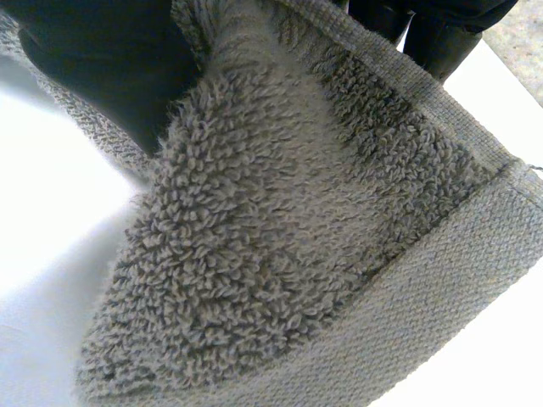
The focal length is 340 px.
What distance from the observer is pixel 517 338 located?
303 mm

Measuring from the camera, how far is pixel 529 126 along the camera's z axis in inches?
19.47

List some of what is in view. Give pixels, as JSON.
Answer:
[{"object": "towel", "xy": [288, 238]}]

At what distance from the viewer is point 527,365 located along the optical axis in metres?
0.296

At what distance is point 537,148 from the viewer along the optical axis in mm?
476

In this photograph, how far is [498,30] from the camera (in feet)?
1.779

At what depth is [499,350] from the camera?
0.291 metres

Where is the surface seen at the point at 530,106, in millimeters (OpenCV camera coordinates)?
(415, -150, 524)

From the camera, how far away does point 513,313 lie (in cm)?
31.3

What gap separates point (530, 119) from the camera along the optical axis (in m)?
0.506

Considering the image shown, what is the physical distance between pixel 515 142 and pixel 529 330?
0.895 ft

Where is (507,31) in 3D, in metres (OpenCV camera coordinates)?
(0.387, -0.273, 0.535)
